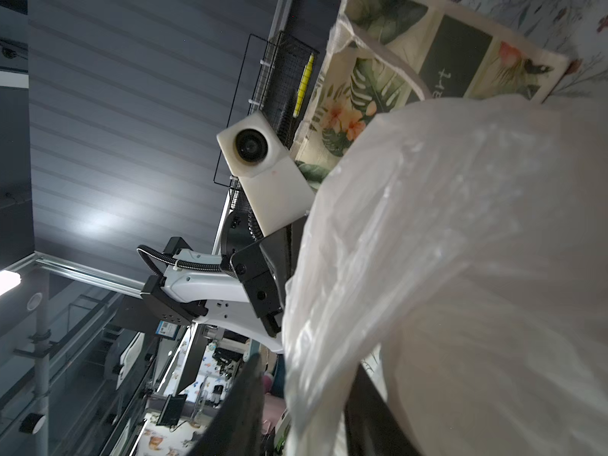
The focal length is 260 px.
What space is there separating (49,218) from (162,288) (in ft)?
2.30

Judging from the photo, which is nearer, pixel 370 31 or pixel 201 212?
pixel 370 31

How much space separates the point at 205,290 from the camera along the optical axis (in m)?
0.36

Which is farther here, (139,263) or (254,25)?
(139,263)

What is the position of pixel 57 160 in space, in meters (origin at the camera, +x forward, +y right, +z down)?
(0.705, -0.687, -0.177)

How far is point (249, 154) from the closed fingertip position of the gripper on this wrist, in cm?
11.9

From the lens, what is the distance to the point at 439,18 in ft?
0.88

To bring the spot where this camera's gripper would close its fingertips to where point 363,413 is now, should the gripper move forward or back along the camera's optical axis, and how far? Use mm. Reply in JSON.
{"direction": "back", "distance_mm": 29}

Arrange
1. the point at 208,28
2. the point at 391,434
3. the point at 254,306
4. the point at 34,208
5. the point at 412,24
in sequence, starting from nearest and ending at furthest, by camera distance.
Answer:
the point at 391,434, the point at 254,306, the point at 412,24, the point at 208,28, the point at 34,208

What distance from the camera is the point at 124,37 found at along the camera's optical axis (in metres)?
0.61

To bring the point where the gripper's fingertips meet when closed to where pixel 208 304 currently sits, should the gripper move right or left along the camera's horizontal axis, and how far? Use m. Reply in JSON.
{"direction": "left", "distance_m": 0.163}

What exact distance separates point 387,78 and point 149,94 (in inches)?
25.11

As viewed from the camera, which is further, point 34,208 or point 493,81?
point 34,208

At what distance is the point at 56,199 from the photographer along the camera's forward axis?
74.6 cm

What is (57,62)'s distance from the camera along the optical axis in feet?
2.03

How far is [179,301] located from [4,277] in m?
0.66

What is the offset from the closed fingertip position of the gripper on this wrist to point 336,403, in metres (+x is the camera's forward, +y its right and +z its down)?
(-0.022, 0.010, -0.002)

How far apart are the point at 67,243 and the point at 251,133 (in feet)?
3.15

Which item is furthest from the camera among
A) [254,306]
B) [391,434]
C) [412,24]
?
[412,24]

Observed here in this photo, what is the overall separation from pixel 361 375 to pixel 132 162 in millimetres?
838

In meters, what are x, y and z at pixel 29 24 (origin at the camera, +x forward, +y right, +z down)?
(0.589, -0.647, -0.452)

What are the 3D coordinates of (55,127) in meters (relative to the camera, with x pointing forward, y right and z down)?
(0.673, -0.663, -0.253)

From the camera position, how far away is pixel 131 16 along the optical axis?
1.948 ft

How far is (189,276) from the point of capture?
0.36m

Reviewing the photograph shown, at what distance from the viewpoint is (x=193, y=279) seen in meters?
0.36

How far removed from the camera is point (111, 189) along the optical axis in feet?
2.44

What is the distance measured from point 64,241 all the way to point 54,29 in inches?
21.44
